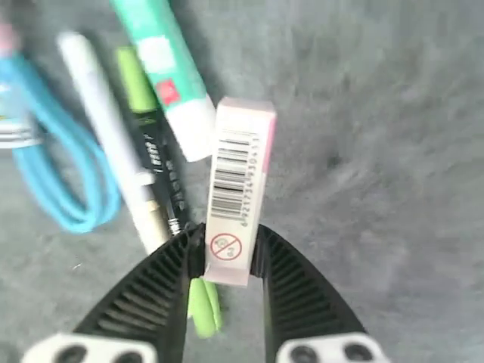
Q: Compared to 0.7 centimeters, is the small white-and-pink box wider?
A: yes
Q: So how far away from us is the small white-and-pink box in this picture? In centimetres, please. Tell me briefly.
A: Roughly 10.5 centimeters.
